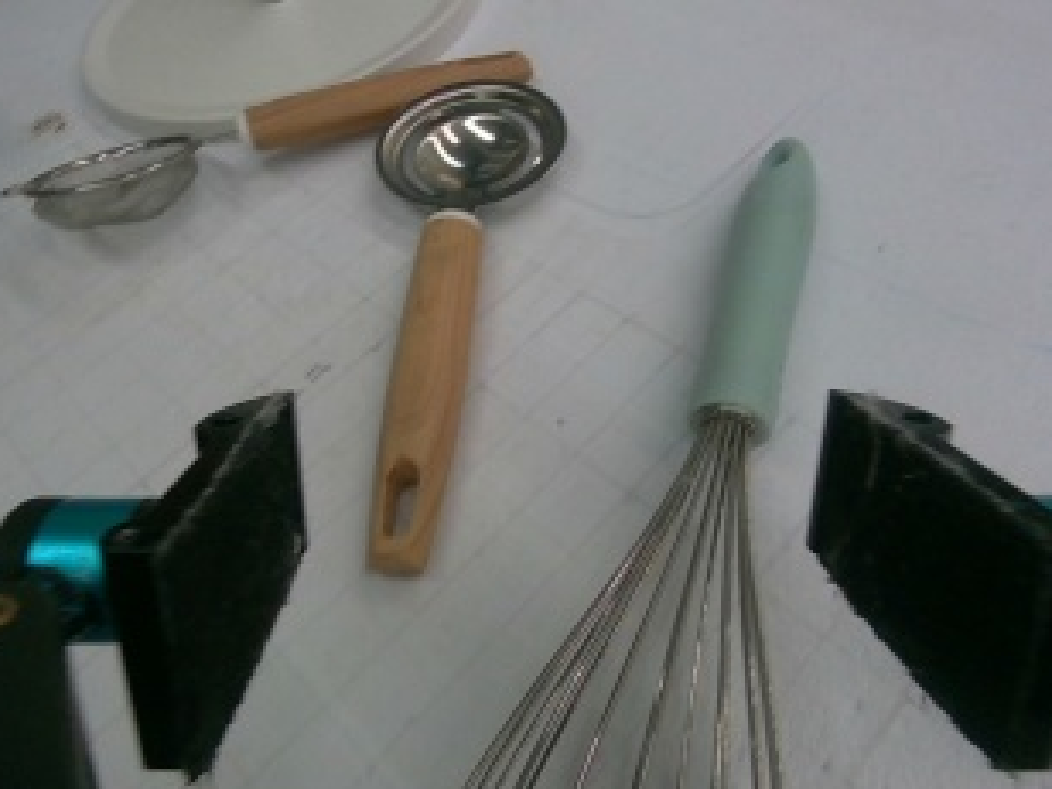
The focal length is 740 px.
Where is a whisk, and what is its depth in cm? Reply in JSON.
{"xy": [616, 746], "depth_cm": 16.6}
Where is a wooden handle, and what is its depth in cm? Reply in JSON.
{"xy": [346, 111], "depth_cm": 29.3}
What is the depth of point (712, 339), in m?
0.200
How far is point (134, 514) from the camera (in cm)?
7.6
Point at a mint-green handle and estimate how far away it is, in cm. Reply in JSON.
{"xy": [770, 237], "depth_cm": 21.6}
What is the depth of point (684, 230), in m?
0.250
